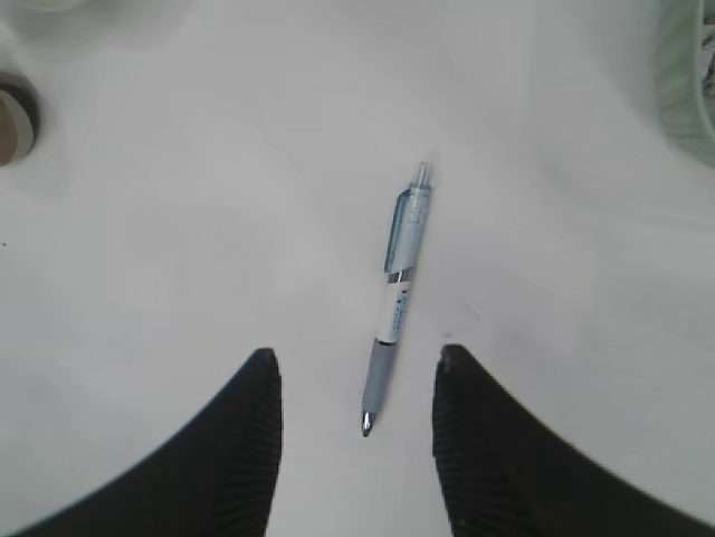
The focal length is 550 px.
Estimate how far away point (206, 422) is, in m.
0.087
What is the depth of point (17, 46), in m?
0.331
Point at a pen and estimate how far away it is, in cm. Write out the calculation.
Position in the image: (413, 201)
Endpoints: (366, 436), (420, 163)
Apparent size = sqrt((420 - 366)**2 + (436 - 163)**2) = 278 px
Real size ~ 15.2 cm
Distance = focal length * real size / apparent size = 550 * 15.2 / 278 = 30.1 cm
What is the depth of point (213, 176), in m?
0.312
